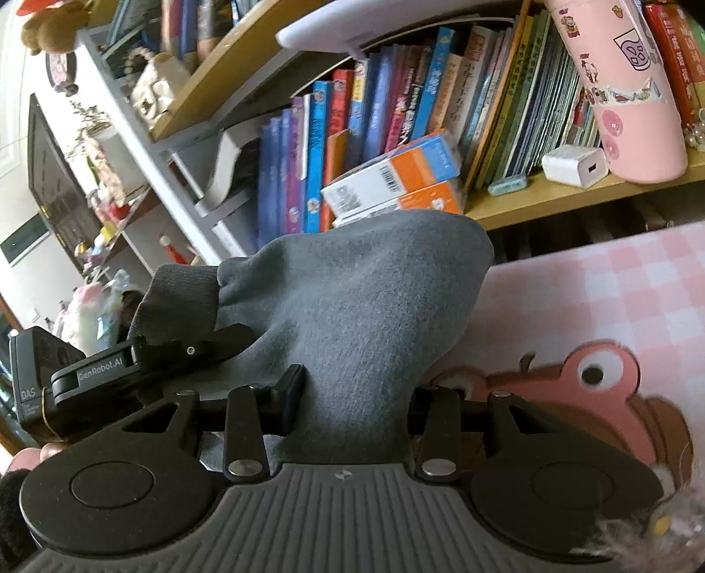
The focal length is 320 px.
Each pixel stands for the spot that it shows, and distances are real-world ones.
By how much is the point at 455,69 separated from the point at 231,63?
25.2 centimetres

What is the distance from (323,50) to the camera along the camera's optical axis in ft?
0.810

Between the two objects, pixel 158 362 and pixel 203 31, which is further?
pixel 203 31

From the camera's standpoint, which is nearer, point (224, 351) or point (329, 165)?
point (224, 351)

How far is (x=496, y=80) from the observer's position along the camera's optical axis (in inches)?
9.33

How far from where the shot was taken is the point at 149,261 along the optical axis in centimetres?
76.1

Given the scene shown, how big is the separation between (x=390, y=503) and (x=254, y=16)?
36.9 cm

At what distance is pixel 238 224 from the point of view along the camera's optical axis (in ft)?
1.663

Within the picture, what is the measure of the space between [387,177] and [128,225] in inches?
28.63

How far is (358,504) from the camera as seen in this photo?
4.7 centimetres

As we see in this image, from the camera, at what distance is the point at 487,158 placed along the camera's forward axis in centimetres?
28.8

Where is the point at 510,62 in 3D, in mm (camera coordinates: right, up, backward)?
(151, 204, -208)

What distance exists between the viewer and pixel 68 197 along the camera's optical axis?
1.337 metres

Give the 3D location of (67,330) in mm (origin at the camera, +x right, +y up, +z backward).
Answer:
(-594, -80, -533)

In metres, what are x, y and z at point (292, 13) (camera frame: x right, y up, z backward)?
(-0.050, 0.294, -0.250)

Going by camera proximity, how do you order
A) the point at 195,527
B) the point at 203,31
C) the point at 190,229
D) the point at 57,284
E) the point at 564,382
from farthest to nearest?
the point at 57,284 > the point at 190,229 > the point at 203,31 > the point at 564,382 > the point at 195,527

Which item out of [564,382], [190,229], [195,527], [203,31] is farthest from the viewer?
[190,229]

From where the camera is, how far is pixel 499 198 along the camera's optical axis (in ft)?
0.928

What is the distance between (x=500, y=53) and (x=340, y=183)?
0.218 m

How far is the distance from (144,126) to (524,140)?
1.626ft

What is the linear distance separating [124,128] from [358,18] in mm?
387

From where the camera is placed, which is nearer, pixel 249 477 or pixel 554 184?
pixel 249 477

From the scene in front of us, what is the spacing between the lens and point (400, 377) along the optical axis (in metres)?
0.101
